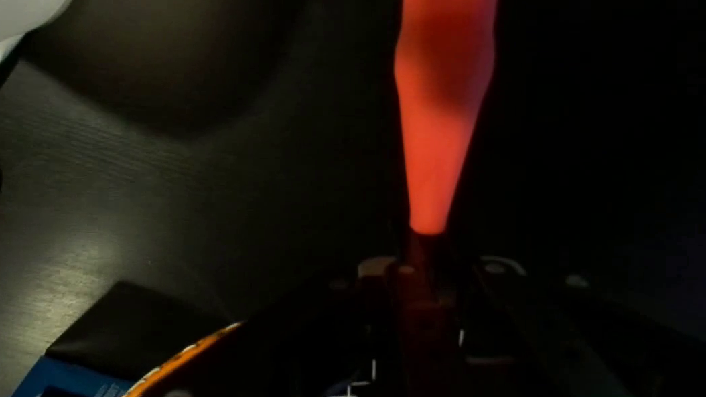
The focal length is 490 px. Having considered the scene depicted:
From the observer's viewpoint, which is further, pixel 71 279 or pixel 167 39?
pixel 71 279

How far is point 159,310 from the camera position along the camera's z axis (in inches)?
19.49

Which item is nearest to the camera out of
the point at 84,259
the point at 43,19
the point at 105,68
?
the point at 43,19

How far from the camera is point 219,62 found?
418 mm

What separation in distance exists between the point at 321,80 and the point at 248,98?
67 mm

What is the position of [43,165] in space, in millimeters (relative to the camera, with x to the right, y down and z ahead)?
(-280, -30, 435)

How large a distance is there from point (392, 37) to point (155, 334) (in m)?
0.377

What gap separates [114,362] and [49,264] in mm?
125

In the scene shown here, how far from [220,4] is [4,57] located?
0.178m

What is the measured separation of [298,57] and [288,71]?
0.61 inches

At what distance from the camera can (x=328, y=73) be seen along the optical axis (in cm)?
42.9

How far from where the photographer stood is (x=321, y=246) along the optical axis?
1.597 feet

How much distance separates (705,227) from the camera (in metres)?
0.512

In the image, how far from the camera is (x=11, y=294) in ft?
1.559

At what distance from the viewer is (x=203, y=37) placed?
1.347 feet

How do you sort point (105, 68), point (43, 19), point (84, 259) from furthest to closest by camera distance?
point (84, 259) → point (105, 68) → point (43, 19)

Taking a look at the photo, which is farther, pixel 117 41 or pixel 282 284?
pixel 282 284

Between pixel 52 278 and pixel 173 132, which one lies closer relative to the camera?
pixel 173 132

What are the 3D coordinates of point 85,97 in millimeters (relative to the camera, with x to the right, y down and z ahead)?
(-233, -88, 418)

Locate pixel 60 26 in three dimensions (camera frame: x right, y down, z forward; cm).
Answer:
(-24.3, -14.3, 39.7)

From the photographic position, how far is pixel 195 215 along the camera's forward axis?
46.3 centimetres

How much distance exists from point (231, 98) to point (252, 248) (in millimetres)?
147

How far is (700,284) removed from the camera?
53.8 centimetres
